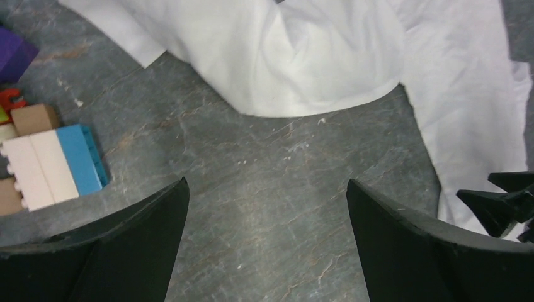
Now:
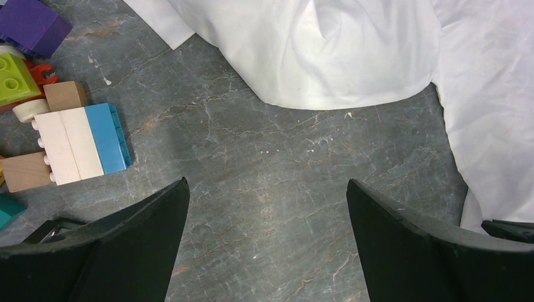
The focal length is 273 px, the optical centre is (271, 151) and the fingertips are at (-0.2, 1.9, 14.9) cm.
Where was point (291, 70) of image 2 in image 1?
[264, 81]
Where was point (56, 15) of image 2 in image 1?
[22, 40]
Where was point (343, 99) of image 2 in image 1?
[317, 105]
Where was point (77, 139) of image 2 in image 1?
[49, 163]
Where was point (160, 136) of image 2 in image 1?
[136, 154]
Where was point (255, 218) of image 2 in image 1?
[237, 227]
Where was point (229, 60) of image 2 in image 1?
[202, 74]
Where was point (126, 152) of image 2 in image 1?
[102, 172]
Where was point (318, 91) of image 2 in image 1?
[292, 99]
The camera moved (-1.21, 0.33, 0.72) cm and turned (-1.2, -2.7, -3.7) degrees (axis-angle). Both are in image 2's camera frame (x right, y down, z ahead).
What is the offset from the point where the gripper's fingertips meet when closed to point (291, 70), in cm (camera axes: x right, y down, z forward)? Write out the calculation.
Match in image 1: (264, 81)
Lens distortion: small
With the camera's turn undone = (264, 81) rotated by (1.2, 2.7, 3.7) degrees = (282, 75)
Parallax in x = 282 - 291 = -9 px, too small to triangulate
Estimated depth ≈ 31.2 cm
Right of the camera = (x - centre x) * depth / focal length = (291 - 271) * 31.2 / 273 = 2.3 cm
Down from the camera = (y - centre y) * depth / focal length = (70 - 151) * 31.2 / 273 = -9.3 cm
Offset = (right, down, depth) - fingertips = (2.3, -9.3, 31.2) - (-0.2, 1.9, 14.9) = (2.5, -11.2, 16.3) cm
Between the fingers? no
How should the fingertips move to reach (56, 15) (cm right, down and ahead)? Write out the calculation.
Match in image 1: (22, 40)
Lens distortion: small
With the camera's turn undone = (22, 40) rotated by (1.2, 2.7, 3.7) degrees = (50, 23)
Parallax in y = 23 - 15 = 8 px, too small to triangulate
Estimated depth ≈ 22.9 cm
Right of the camera ≈ -18.2 cm
Down from the camera ≈ -11.6 cm
Offset = (right, down, depth) - fingertips = (-18.2, -11.6, 22.9) - (-0.2, 1.9, 14.9) = (-18.0, -13.5, 8.0) cm
Between the fingers? no
